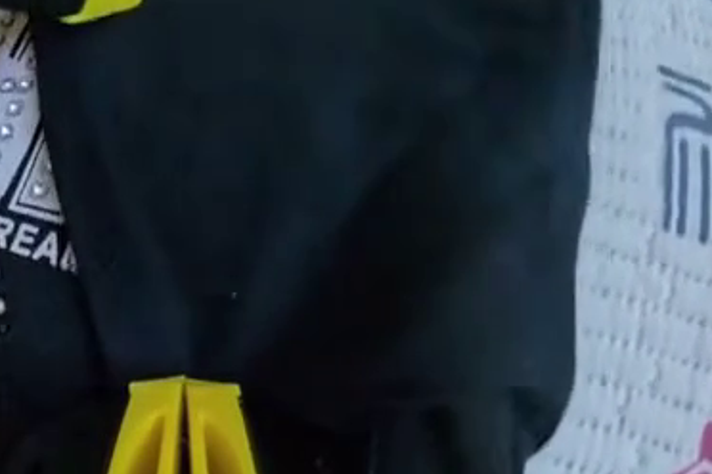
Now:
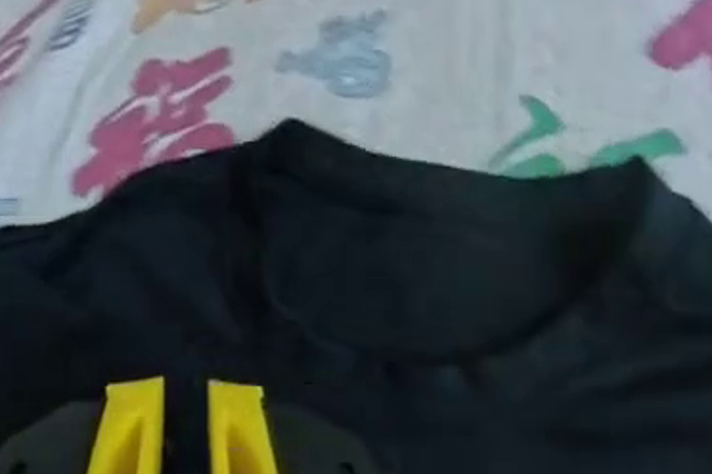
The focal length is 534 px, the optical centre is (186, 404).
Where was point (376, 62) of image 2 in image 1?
out of view
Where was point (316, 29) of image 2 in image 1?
out of view
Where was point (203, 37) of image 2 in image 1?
out of view
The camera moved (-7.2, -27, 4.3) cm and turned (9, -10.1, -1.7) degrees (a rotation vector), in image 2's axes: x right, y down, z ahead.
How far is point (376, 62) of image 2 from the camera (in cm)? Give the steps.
In image 1: out of view, so can't triangulate
Depth by eye ≈ 22.7 cm
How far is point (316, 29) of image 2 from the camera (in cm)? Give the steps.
In image 1: out of view, so can't triangulate
Depth by eye ≈ 24.9 cm
